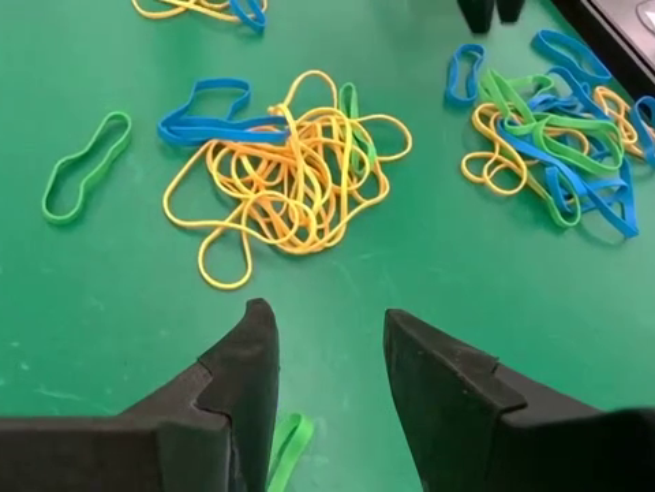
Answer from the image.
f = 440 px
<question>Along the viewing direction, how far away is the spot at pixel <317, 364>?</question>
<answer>20.9 centimeters</answer>
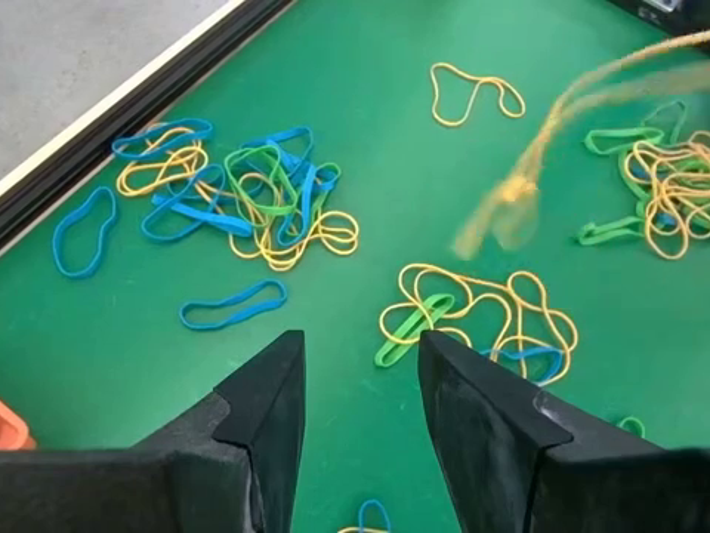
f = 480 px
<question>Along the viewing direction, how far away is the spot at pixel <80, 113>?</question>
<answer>132.2 centimeters</answer>
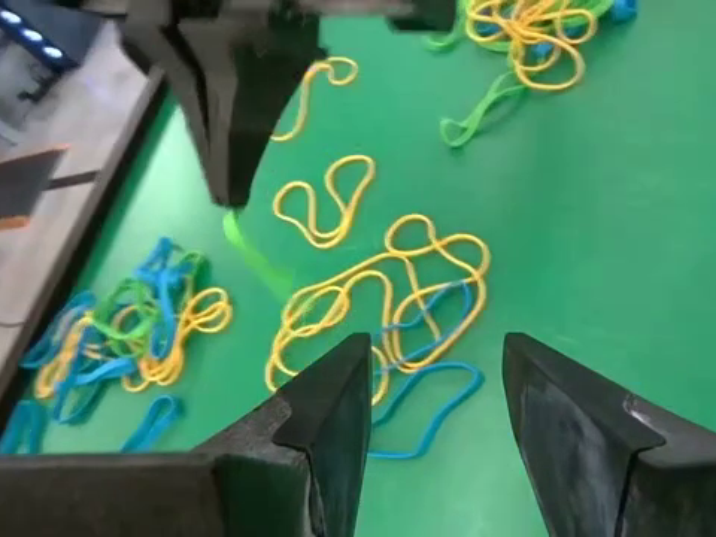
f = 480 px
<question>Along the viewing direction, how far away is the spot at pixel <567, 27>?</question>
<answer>31.7 centimeters</answer>
